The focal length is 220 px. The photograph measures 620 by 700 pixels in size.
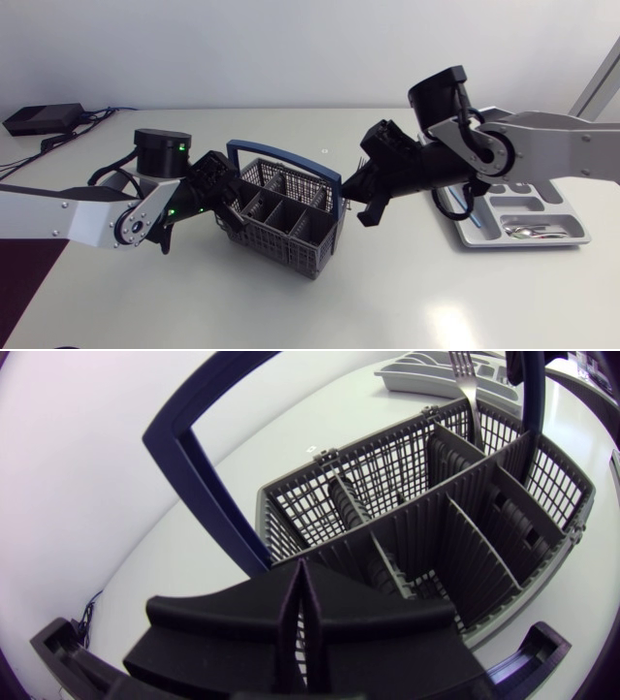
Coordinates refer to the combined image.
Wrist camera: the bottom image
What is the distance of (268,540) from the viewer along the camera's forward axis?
14.0cm

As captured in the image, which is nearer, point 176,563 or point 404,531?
point 404,531

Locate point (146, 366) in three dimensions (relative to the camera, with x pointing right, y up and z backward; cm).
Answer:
(-38.5, 35.5, -35.4)

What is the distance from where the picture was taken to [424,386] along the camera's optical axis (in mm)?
374

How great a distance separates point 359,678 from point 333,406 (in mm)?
569

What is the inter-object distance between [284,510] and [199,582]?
0.217 meters

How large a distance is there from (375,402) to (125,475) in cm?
65.0

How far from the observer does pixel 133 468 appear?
44.1 cm

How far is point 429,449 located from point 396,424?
1.76 inches

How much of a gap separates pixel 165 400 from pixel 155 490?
0.241 meters

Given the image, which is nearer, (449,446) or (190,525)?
(449,446)

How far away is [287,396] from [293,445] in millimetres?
285

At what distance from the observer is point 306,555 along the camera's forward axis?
113 mm

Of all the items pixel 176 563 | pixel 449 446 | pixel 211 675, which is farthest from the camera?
pixel 176 563

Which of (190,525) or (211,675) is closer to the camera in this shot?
(211,675)

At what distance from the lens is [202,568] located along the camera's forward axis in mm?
320

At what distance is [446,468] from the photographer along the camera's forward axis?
0.500 feet

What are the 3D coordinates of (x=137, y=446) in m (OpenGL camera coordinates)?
(-0.415, 0.156, -0.428)

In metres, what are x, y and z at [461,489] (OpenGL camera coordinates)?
(0.103, 0.012, -0.114)

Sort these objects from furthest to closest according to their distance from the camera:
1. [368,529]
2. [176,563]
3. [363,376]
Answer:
1. [363,376]
2. [176,563]
3. [368,529]

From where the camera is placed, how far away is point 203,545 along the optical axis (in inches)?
14.06

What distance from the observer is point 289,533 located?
0.186 m

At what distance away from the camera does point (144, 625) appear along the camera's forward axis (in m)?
0.284
